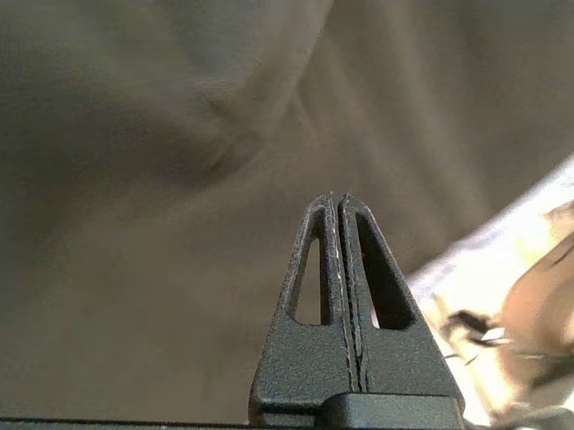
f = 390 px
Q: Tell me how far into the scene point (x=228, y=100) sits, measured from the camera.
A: The camera is 210 millimetres from point (x=228, y=100).
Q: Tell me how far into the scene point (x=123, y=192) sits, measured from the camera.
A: The camera is 197 millimetres from point (x=123, y=192).
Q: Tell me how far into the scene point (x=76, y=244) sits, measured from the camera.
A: The camera is 189 millimetres from point (x=76, y=244).
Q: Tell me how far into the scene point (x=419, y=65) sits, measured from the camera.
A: The camera is 232 millimetres from point (x=419, y=65).
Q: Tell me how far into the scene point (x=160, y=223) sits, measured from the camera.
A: The camera is 198 millimetres from point (x=160, y=223).
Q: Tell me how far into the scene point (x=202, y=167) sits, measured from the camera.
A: The camera is 208 millimetres from point (x=202, y=167).
